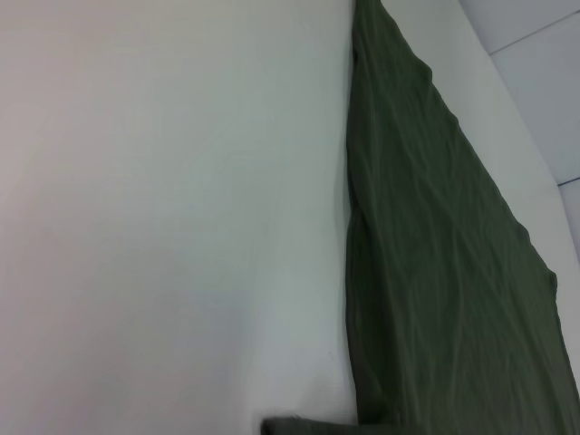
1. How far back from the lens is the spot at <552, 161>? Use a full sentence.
Seen from the camera, the spot at <552, 161> lies at a depth of 45.9 in.
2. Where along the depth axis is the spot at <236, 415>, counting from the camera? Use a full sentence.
The camera is separated from the spot at <236, 415> by 7.4 in.
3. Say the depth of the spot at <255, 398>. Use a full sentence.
The image puts the spot at <255, 398> at a depth of 7.8 in.
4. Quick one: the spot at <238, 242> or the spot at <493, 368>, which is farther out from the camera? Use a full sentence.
Of the spot at <493, 368> and the spot at <238, 242>, the one farther from the camera is the spot at <493, 368>.
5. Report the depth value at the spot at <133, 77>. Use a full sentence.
From where the picture was taken, the spot at <133, 77> is about 7.9 in away.
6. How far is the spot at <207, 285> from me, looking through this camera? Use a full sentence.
The depth of the spot at <207, 285> is 7.8 in.
